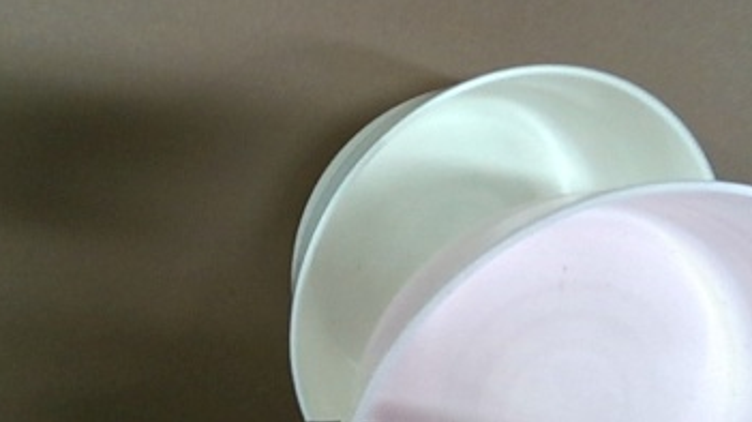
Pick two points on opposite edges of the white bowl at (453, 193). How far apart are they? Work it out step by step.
Physical span: about 11.5 cm
Edge pixels: (295, 314), (637, 86)
Apparent span = sqrt((637 - 295)^2 + (314 - 86)^2) = 411 px
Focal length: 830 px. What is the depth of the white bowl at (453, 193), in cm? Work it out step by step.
Distance from the camera = focal length * physical span / apparent span = 830 * 11.5 / 411 = 23.2 cm
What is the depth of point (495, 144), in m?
0.233
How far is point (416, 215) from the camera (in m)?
0.229
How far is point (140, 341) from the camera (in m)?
0.218
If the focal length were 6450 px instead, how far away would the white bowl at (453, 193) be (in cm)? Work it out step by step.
Distance from the camera = focal length * physical span / apparent span = 6450 * 11.5 / 411 = 180.5 cm
